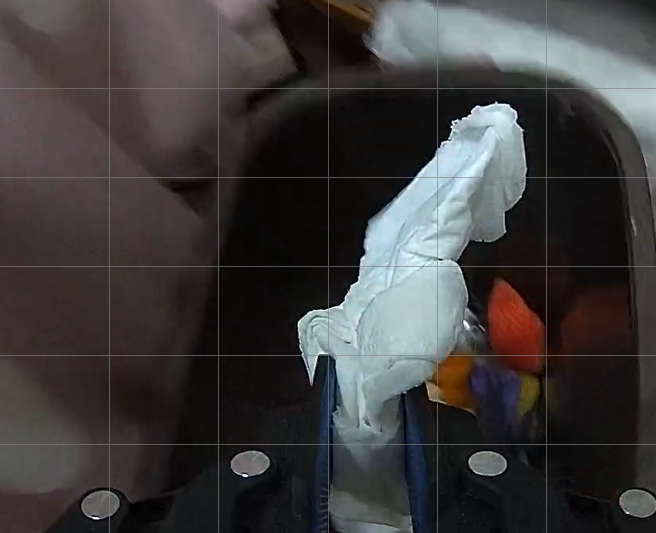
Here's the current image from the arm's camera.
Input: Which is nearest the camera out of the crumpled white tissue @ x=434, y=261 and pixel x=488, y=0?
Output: crumpled white tissue @ x=434, y=261
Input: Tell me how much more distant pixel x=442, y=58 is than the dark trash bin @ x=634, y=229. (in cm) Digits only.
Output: 20.4
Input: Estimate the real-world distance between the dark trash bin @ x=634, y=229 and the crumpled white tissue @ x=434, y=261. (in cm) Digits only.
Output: 11.3
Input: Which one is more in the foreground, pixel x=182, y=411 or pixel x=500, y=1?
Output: pixel x=182, y=411
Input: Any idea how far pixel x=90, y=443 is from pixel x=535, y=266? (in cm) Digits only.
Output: 30.3
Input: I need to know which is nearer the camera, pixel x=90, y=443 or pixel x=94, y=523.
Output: pixel x=94, y=523
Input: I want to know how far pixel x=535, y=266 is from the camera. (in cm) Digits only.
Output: 33.5
